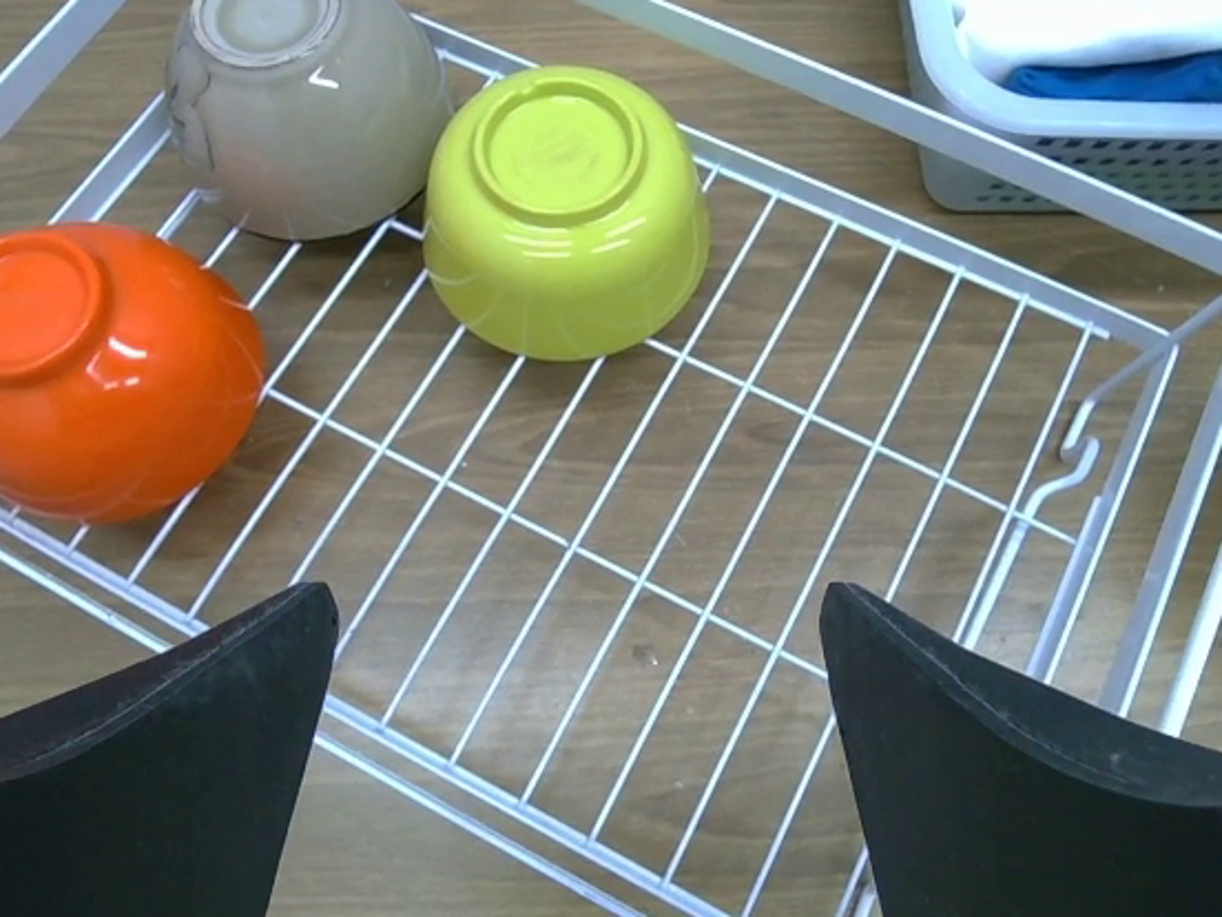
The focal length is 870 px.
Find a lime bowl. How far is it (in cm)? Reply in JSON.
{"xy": [565, 198], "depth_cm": 29.1}
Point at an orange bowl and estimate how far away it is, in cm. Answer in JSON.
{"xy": [91, 364], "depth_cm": 27.1}
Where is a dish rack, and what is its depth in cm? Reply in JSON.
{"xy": [578, 670], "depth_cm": 33.8}
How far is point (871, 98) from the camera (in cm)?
29.0
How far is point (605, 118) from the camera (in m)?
0.302
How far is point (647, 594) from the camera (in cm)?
34.7
